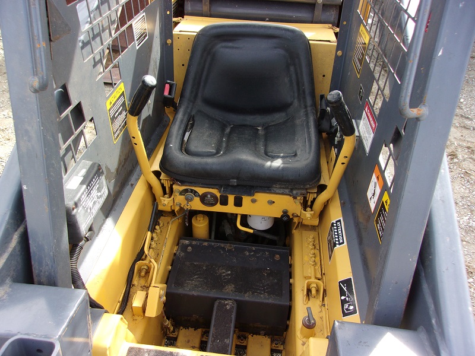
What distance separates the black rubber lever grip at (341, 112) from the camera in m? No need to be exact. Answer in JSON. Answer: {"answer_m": 1.6}
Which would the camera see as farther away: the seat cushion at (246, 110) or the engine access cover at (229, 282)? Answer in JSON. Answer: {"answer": "seat cushion"}
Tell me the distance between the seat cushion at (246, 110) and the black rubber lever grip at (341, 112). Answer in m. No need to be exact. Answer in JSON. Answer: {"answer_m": 0.5}
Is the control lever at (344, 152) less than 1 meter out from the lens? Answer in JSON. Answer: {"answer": false}
